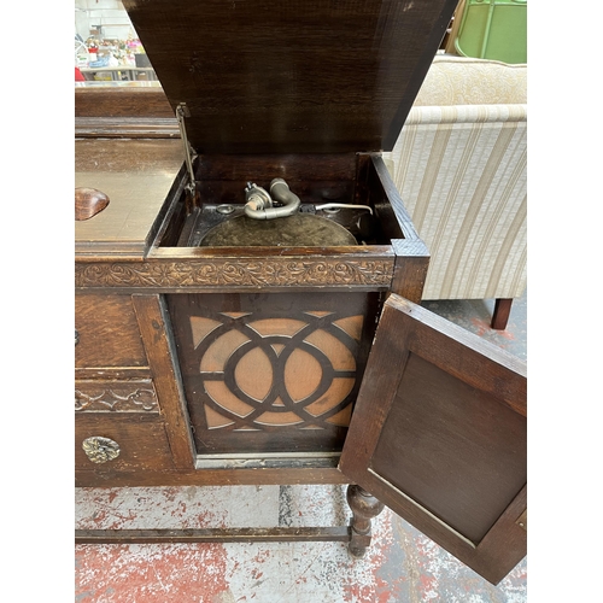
Operator: Which is farther from the spot the photo was taken from, the brass hardware seen at (100, 449) or the striped upholstered chair seen at (468, 180)?
A. the brass hardware B. the striped upholstered chair
Robot: B
Operator: how far the striped upholstered chair seen at (468, 180) from the wooden drawer seen at (127, 440)
A. 1.108 meters B. 0.558 meters
Robot: A
Operator: Quick question, how long is the hinged cabinet lid seen at (445, 435)?
A. 0.458 meters B. 1.004 meters
Robot: A
Operator: Find which of the wooden drawer seen at (127, 440) and the hinged cabinet lid seen at (445, 435) lies farther from the camera.
A. the wooden drawer B. the hinged cabinet lid
Robot: A
Operator: what length is the brass hardware seen at (100, 449)
A. 0.066 meters B. 0.110 meters
Robot: A
Operator: how far the hinged cabinet lid seen at (445, 435) from the brass hardware seen at (100, 449)
A. 0.603 meters B. 0.426 meters
Robot: A
